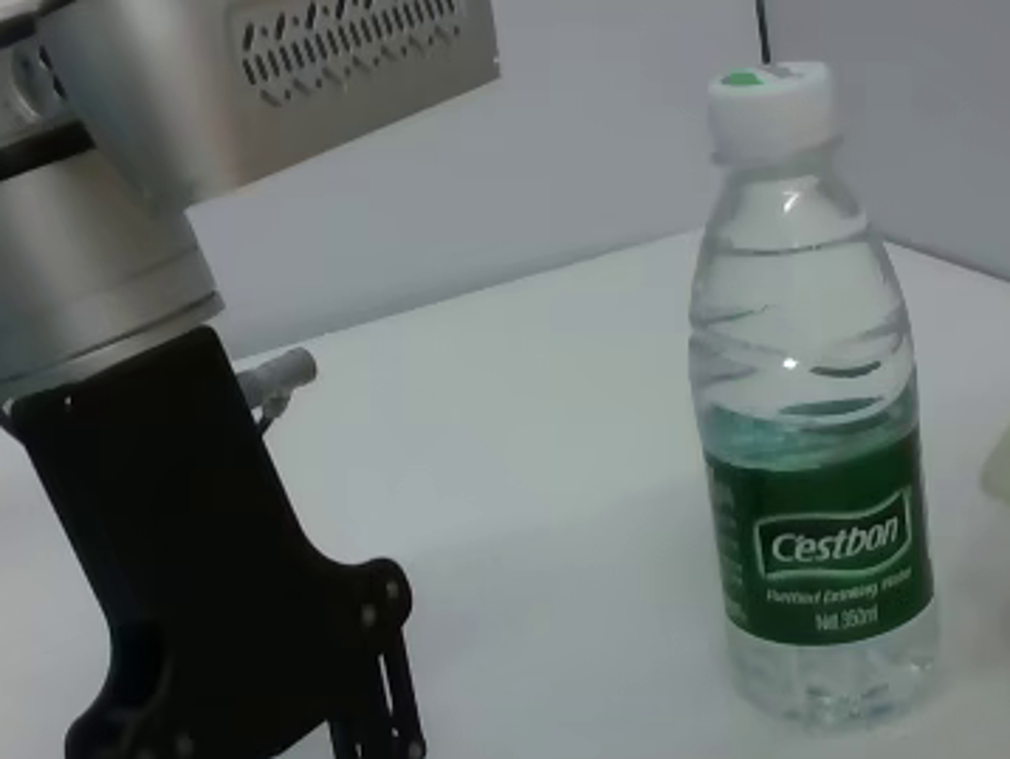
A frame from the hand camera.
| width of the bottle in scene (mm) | 59 |
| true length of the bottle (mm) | 179 |
